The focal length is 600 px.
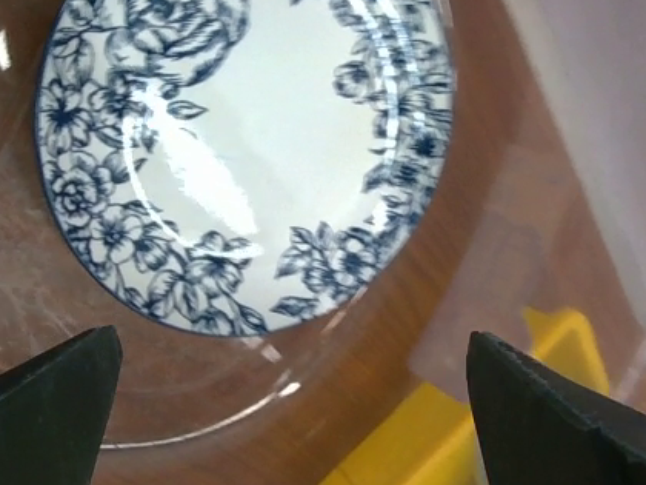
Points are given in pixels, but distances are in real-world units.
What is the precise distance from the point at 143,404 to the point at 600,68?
37.8cm

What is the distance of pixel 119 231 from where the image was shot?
28.3cm

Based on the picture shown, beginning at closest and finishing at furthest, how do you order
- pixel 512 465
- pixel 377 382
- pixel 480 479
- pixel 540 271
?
pixel 512 465 < pixel 540 271 < pixel 377 382 < pixel 480 479

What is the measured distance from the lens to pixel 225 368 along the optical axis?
35.4cm

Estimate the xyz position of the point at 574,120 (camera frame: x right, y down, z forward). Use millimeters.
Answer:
(183, -89, 435)

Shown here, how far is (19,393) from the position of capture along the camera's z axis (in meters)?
0.099

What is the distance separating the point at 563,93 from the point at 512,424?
0.361 metres

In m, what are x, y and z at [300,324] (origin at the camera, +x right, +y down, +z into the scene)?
(-0.014, 0.050, 0.371)

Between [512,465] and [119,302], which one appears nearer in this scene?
[512,465]

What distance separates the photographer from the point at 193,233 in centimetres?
30.5

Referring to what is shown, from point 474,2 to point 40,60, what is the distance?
24.1 centimetres

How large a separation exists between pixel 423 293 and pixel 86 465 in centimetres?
31.4

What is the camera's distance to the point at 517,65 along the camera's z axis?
0.390 metres

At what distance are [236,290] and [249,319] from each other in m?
0.018

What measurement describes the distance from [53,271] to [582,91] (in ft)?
1.198

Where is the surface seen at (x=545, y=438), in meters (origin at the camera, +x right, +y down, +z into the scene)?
(0.037, 0.032, 0.098)

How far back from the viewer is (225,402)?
363 mm

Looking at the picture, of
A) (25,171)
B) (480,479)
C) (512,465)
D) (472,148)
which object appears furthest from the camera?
(480,479)

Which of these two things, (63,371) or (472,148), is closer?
(63,371)

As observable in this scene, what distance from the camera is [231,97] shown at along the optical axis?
29.1 cm

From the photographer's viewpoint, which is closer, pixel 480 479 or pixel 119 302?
pixel 119 302

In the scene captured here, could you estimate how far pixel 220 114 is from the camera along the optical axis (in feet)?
0.954

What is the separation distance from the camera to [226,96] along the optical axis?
28.9cm
